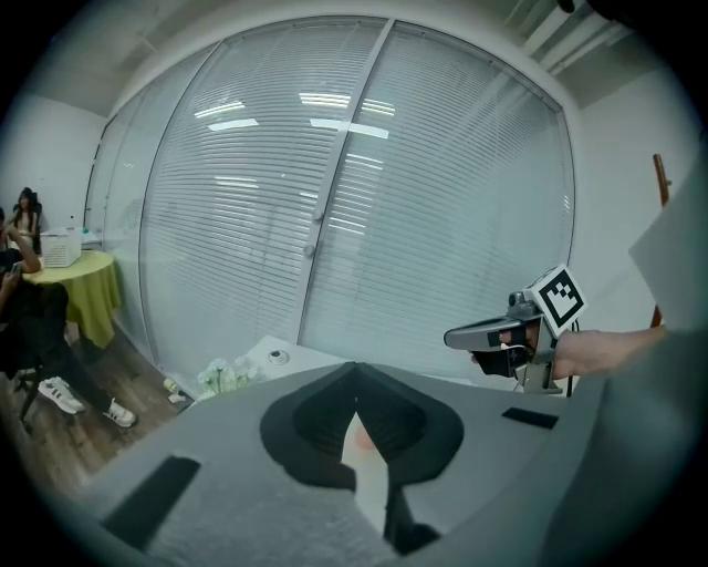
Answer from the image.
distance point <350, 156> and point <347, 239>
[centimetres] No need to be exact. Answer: They're about 27 centimetres apart.
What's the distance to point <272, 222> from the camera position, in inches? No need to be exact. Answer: Its depth is about 20 inches.
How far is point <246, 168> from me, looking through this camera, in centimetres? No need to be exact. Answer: It's roughly 47 centimetres from the lens.
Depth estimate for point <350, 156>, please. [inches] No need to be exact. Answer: Its depth is about 18 inches.
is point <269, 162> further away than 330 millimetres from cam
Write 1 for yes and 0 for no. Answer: 1
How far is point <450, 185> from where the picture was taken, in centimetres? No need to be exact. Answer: 46 centimetres.
